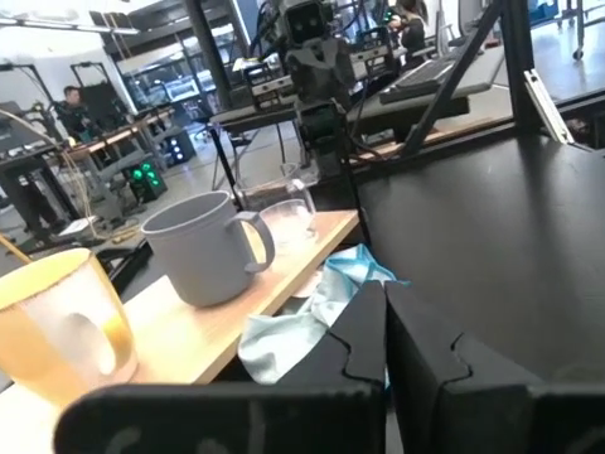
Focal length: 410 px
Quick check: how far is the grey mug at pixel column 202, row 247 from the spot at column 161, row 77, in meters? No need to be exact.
5.63 m
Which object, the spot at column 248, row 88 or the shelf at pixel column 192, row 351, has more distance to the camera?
the spot at column 248, row 88
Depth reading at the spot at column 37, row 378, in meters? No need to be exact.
0.30 m
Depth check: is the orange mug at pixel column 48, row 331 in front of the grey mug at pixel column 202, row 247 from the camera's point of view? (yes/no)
yes
